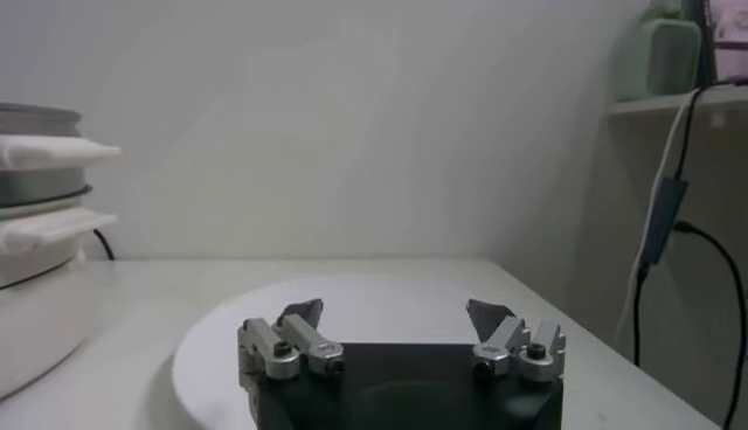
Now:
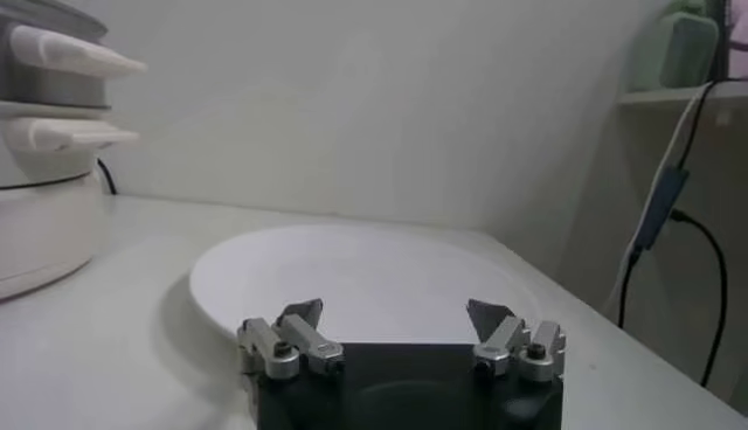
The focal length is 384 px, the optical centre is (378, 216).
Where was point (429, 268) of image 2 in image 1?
[427, 312]
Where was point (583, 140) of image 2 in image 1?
[577, 155]
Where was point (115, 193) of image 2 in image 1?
[112, 258]
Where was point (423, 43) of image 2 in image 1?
[403, 79]
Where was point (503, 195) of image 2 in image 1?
[501, 219]
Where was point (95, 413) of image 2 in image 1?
out of view
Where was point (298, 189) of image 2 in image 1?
[293, 236]
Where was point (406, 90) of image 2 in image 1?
[390, 126]
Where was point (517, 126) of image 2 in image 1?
[507, 149]
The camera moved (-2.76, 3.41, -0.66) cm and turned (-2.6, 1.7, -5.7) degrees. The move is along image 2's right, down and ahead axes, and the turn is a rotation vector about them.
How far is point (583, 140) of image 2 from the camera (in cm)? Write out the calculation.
Same point in image 1: (577, 155)
Lens distortion: small
With the camera's turn undone = (577, 155) rotated by (2.6, -1.7, 5.7) degrees = (570, 158)
Parallax in y = 158 - 140 = 18 px
Pixels from centre = 158 - 216 = -58 px
Depth = (focal length * move down - pixels from centre * move ahead) / parallax = (384 * 3.41 - (-58) * (-0.66)) / 18 = (1309.44 - 38.28) / 18 = 1271.16 / 18 = 70.6 cm
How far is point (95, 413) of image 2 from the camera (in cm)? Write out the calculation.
Same point in image 1: out of view, so can't triangulate
Estimated depth ~ 20.6 cm
